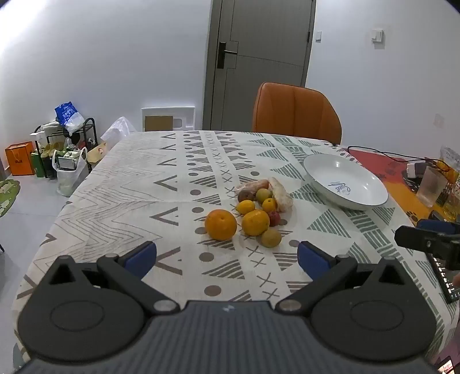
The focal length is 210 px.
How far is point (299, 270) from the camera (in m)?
0.244
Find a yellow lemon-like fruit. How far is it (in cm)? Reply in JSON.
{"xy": [256, 222], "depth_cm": 27.5}
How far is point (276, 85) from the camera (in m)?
0.847
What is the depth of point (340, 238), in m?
0.295
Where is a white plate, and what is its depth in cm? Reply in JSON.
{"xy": [348, 185], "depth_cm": 43.1}
